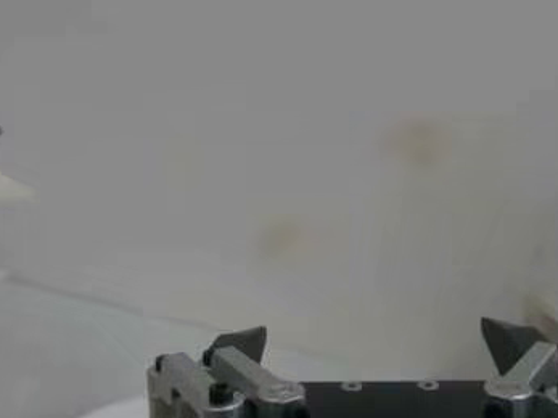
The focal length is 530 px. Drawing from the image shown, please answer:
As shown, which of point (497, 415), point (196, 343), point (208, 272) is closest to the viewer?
point (497, 415)

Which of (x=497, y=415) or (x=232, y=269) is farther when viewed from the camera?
(x=232, y=269)

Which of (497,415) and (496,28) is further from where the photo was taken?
(496,28)

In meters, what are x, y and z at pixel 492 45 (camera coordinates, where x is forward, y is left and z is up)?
(0.702, -0.297, 0.227)

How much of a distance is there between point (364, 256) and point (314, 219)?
0.087 m

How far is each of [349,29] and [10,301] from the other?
0.540 metres

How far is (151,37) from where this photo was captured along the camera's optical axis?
0.707 metres

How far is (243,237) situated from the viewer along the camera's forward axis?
0.733 metres

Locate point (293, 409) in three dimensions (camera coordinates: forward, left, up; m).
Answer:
(0.152, -0.005, -0.057)

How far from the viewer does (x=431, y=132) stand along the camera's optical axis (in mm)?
715

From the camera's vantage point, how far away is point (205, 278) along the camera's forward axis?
0.739 metres

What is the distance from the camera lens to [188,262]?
2.420 ft

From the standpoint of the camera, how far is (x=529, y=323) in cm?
73.6

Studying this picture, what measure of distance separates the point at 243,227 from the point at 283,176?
0.290 ft

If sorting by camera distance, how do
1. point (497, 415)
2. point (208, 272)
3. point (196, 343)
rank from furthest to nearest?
point (208, 272), point (196, 343), point (497, 415)

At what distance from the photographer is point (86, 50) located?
711 millimetres

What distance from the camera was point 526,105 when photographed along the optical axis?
709 mm

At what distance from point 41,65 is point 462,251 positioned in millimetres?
609

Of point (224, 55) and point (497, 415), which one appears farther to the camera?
point (224, 55)

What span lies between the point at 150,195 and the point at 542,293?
0.572 metres

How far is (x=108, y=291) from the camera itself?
2.418ft

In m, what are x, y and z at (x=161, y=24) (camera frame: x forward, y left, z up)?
(0.705, 0.147, 0.236)

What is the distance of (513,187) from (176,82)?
48.5 cm
